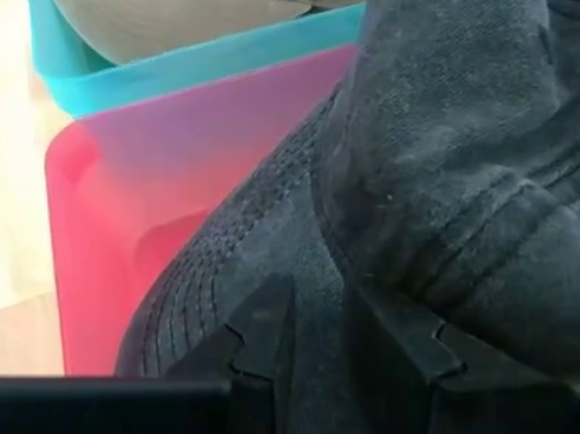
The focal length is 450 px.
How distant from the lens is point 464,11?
0.108 metres

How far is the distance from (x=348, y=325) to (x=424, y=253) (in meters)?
0.027

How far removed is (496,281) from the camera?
3.17 inches

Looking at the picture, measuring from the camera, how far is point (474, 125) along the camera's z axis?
3.82 inches

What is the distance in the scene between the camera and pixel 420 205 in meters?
0.087

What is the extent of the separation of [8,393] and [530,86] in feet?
0.363

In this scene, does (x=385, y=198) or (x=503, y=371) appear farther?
(x=385, y=198)

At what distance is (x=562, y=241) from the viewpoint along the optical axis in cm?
8.1

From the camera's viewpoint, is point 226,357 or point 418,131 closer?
point 226,357

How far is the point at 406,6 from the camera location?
0.113 metres

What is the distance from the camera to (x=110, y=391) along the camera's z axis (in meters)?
0.036

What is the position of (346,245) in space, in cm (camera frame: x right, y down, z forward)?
(1.3, 0.6, 10.2)

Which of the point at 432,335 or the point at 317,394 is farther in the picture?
the point at 317,394

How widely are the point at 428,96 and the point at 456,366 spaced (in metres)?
0.061

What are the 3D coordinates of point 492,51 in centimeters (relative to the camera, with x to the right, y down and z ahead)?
(4.7, -3.8, 10.5)

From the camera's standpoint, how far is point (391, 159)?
0.095m

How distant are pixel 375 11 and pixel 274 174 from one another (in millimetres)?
51
